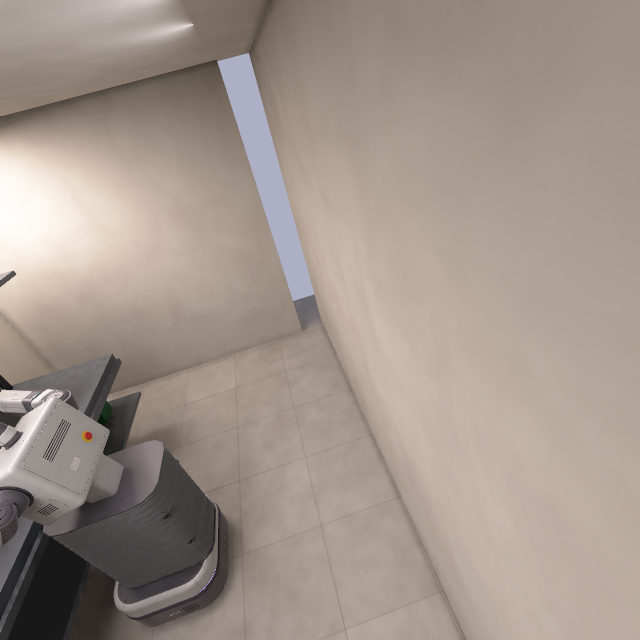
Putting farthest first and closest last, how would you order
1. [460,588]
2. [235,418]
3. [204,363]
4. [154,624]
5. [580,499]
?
[204,363] > [235,418] > [154,624] > [460,588] > [580,499]

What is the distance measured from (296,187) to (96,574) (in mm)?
2510

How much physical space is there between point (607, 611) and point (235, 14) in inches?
72.45

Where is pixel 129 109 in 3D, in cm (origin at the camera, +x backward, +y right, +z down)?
(-225.6, -124.2, -137.2)

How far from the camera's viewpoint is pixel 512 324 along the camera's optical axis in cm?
44.4

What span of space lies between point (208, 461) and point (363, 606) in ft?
4.35

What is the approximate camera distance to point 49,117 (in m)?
2.19

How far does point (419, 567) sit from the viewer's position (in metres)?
1.64

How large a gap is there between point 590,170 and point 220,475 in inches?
97.69

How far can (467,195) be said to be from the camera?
0.45 metres

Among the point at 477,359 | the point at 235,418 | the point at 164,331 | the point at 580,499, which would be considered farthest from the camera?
the point at 164,331

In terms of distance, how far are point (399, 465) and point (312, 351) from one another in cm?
161.0

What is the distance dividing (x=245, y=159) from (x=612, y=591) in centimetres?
277.1

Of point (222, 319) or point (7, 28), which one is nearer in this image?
point (7, 28)

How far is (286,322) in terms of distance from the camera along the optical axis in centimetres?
335.1

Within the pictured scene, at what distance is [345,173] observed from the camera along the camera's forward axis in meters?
0.97

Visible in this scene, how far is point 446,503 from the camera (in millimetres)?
1039

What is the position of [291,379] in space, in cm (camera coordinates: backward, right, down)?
(-290.6, -23.9, 49.9)

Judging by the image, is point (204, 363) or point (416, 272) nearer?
point (416, 272)

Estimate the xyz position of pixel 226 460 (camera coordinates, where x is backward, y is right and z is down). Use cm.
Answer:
(-238.2, -64.3, 96.7)

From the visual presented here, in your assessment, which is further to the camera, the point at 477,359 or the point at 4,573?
the point at 4,573

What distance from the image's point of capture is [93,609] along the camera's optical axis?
180.3 cm

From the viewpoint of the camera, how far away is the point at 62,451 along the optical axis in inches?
49.51
